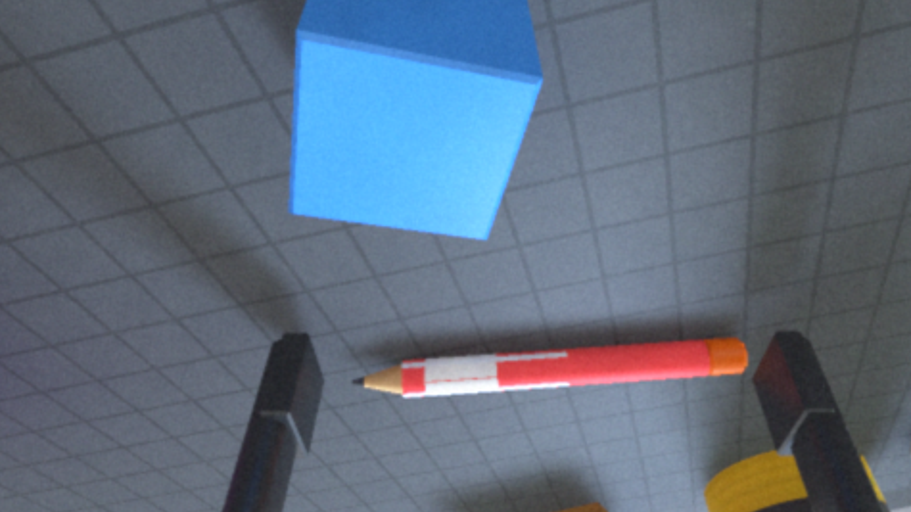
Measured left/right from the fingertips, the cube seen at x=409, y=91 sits 0.019 metres to the left.
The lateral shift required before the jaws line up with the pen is 0.005 metres to the right.
